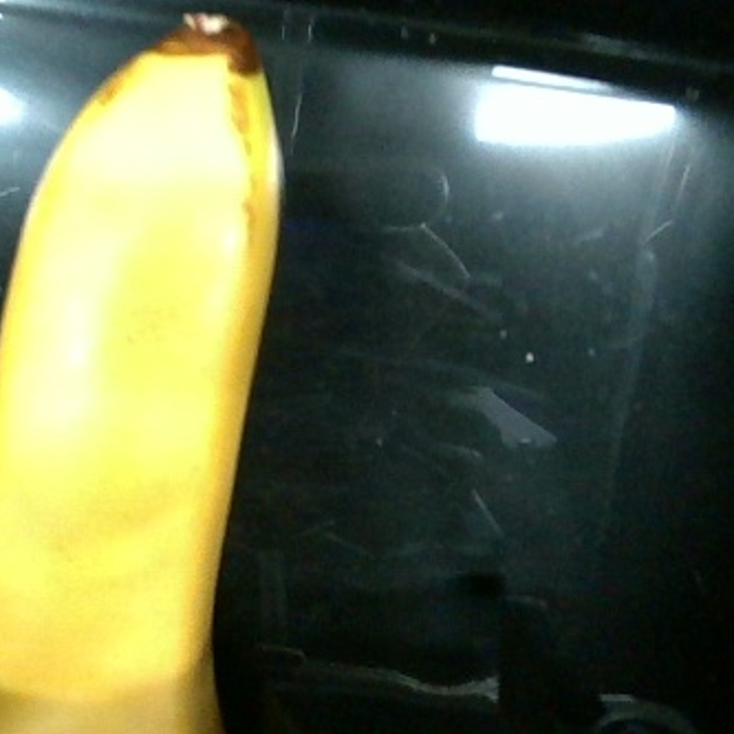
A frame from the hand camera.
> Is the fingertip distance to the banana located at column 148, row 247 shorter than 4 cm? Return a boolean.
false
